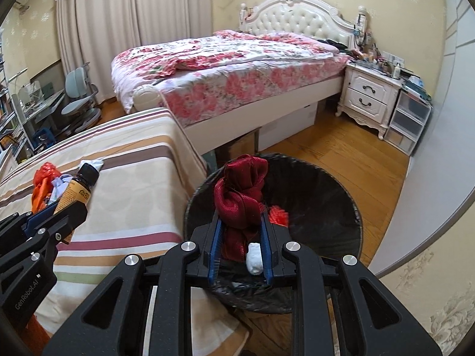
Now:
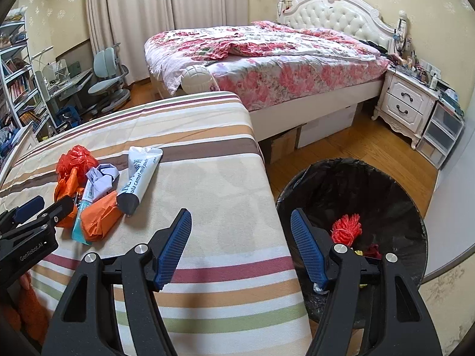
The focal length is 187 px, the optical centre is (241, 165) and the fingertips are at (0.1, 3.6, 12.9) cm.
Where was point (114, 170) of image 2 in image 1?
[71, 179]
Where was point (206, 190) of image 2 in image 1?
[126, 187]
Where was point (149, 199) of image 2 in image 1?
[91, 196]
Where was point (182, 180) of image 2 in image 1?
[113, 181]
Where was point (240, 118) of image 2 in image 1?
[163, 130]
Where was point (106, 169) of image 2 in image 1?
[65, 178]
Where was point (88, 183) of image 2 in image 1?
[54, 189]
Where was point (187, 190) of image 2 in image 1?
[114, 188]
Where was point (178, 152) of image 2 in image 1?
[114, 161]
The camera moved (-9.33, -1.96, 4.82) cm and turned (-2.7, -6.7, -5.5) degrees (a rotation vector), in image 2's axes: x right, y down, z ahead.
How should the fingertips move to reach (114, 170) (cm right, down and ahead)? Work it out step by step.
Match in image 1: (71, 179)
Lens distortion: too large to triangulate
Estimated depth: about 18.4 cm
Right of the camera: about -15.0 cm
Down from the camera: about 0.7 cm
From the fingertips = (right, down, depth) - fingertips = (-15.0, 0.7, 18.4) - (0.1, 3.6, 12.9) = (-15.1, -2.9, 5.5) cm
Between the fingers? no
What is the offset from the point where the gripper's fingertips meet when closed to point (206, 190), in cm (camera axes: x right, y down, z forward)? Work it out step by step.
Match in image 1: (126, 187)
Lens distortion: too large to triangulate
Estimated depth: about 17.8 cm
Right of the camera = (x - centre x) * depth / focal length = (206 - 241) * 17.8 / 187 = -3.3 cm
Down from the camera = (y - centre y) * depth / focal length = (190 - 165) * 17.8 / 187 = 2.4 cm
From the fingertips = (right, down, depth) - fingertips = (-3.3, 2.4, 17.8) - (0.1, 3.6, 12.9) = (-3.4, -1.2, 4.9) cm
Between the fingers? no
